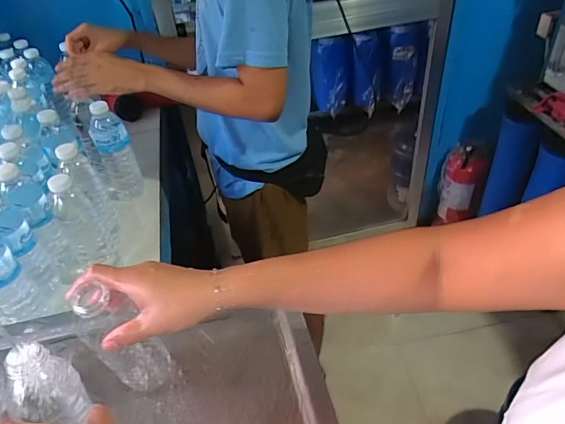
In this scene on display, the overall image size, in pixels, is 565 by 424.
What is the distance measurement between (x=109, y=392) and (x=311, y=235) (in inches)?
57.83

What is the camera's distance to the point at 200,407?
524 millimetres

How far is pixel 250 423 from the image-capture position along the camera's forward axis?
51.1 cm

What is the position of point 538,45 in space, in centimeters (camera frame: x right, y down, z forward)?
(81.6, -53.2, 138.4)

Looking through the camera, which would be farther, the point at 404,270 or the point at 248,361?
the point at 248,361

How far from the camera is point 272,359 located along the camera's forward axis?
1.846 ft

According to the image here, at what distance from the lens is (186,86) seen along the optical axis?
2.472ft

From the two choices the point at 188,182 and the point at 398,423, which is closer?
the point at 398,423

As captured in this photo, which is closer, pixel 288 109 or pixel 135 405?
pixel 135 405

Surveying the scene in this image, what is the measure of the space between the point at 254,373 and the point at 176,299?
20.8cm

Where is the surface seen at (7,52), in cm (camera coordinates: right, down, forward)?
(-64.0, -37.0, 100.7)

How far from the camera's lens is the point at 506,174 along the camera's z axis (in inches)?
60.52

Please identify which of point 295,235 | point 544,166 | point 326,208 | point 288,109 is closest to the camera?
point 288,109

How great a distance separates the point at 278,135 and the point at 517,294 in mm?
595

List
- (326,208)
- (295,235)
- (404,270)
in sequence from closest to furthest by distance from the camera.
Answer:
(404,270) → (295,235) → (326,208)

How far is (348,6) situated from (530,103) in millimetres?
681

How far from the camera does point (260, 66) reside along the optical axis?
0.695 metres

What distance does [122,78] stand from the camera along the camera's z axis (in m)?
0.776

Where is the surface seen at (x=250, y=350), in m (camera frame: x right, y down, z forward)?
(-0.043, 0.183, 0.573)

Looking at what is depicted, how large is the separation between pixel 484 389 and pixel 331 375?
0.493 meters

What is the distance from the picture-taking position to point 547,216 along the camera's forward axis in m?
0.313

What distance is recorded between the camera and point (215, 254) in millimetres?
1733

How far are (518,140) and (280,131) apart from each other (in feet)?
3.021
